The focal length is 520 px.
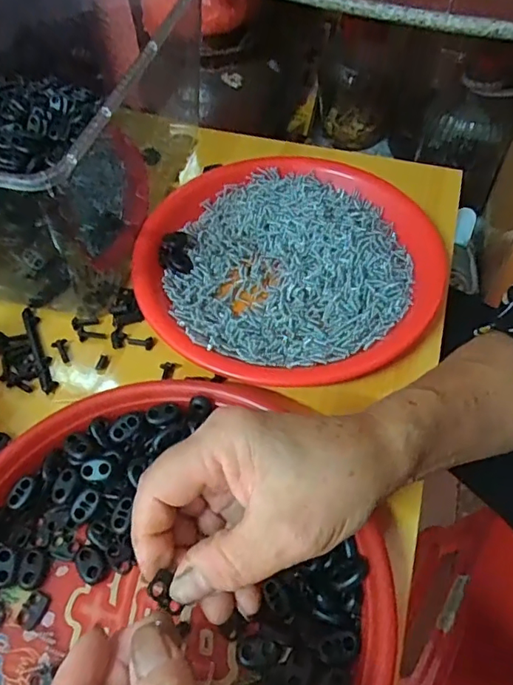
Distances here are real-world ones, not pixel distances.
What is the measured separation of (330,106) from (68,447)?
1.165m

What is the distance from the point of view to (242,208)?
0.436 m

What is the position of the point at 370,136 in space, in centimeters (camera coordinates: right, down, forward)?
(28.0, -50.5, 127.9)

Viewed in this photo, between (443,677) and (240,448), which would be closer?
(240,448)

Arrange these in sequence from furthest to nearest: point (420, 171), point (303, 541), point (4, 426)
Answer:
1. point (420, 171)
2. point (4, 426)
3. point (303, 541)

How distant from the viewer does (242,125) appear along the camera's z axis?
104.4cm

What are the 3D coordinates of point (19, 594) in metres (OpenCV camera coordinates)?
(-0.128, 0.136, 0.283)

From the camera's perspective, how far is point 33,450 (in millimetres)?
311

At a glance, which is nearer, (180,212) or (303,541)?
(303,541)

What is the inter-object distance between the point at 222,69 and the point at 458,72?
1.512ft

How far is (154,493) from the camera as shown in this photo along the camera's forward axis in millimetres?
208

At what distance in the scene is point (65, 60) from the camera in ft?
1.741

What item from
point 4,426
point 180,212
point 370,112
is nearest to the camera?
point 4,426

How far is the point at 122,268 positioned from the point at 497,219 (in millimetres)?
934

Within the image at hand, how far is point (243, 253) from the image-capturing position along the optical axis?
41.4 centimetres

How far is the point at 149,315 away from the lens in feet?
1.203

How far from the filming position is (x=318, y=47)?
1088 millimetres

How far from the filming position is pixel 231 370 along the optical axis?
1.110 ft

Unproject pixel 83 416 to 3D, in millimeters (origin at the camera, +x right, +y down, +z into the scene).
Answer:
(-106, 45, 321)

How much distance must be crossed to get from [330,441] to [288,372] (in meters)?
0.128

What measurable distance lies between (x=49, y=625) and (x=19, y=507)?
66mm

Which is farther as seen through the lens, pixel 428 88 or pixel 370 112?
pixel 370 112

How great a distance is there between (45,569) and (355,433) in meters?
0.194
